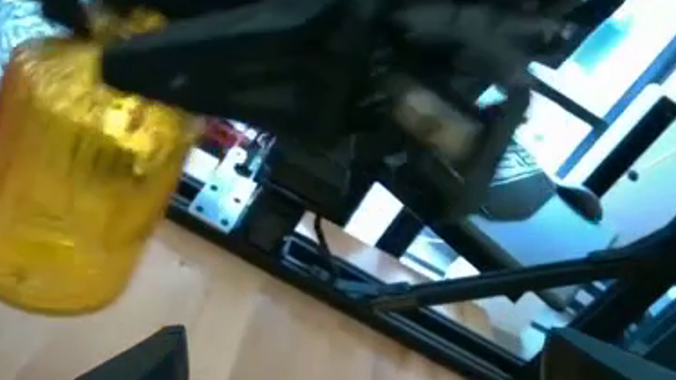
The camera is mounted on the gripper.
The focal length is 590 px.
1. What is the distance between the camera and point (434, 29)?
7.0 inches
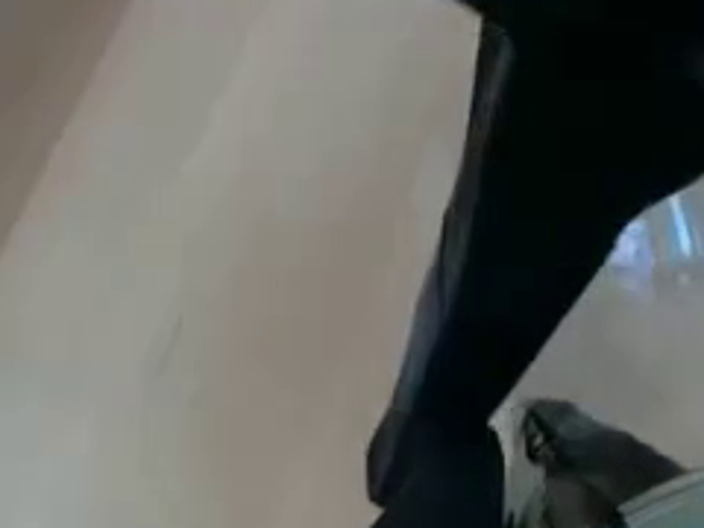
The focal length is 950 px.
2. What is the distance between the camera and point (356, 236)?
15.9 inches
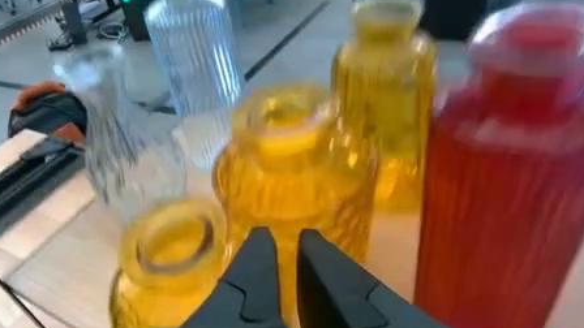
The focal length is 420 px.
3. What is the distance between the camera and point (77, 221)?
11.0 inches
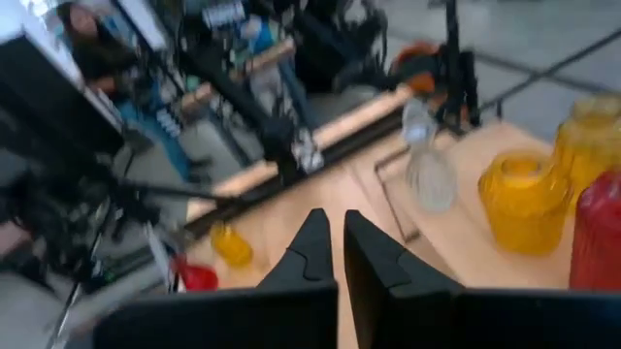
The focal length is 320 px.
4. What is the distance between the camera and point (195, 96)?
80.2 inches
